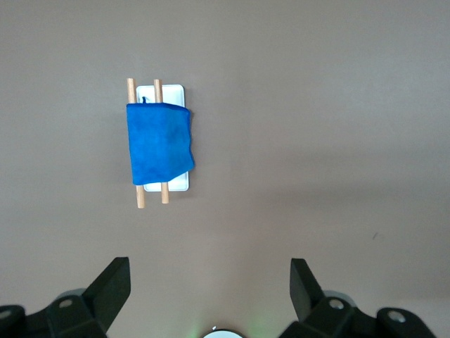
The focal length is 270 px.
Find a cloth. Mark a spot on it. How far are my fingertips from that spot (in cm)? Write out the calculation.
Where the fingertips would meet: pixel (210, 275), depth ≈ 16.4 cm
Cloth: pixel (158, 126), depth ≈ 50.9 cm
Forward = object depth - fingertip depth = 50.9 - 16.4 = 34.5 cm
Right of the fingertips ≈ -11.8 cm
Down from the fingertips ≈ -14.7 cm
Total distance = sqrt(forward^2 + right^2 + down^2) = sqrt(34.5^2 + (-11.8)^2 + (-14.7)^2) = 39.3 cm
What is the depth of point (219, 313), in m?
0.70
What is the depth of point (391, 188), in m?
0.63
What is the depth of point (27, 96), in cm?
62.3
